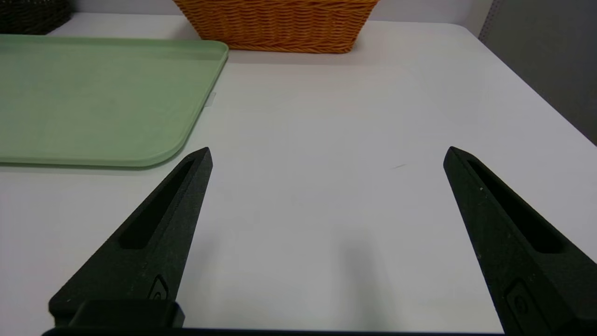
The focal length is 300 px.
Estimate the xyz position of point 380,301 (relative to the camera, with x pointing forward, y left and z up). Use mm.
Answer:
(180, -47, -78)

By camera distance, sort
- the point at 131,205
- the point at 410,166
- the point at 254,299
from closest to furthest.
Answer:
the point at 254,299 → the point at 131,205 → the point at 410,166

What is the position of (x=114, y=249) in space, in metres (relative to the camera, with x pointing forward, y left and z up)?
(0.071, 0.044, -0.019)

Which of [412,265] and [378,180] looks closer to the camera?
[412,265]

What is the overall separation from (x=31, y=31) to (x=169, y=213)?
0.573 meters

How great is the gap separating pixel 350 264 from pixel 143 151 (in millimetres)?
206

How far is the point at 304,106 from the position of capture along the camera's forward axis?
1.100ft

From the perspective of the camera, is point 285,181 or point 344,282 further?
point 285,181

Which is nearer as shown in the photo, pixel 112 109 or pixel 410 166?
pixel 410 166

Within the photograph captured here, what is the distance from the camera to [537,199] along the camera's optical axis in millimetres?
241

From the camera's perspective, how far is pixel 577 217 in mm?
229

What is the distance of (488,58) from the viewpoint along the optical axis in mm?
442

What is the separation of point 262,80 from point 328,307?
28.5 cm

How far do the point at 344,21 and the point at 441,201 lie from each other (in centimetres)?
27.9

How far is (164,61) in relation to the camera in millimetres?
408

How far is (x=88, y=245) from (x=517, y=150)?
14.41 inches

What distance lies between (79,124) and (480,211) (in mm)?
351

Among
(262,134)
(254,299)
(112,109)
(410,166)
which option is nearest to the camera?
(254,299)

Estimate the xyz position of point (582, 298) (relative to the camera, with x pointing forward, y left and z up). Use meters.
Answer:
(0.061, -0.058, -0.026)

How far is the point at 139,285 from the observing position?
0.065m

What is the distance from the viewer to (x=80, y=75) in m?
0.374

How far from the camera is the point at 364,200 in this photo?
0.238 m

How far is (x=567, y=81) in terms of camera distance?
2.067 ft
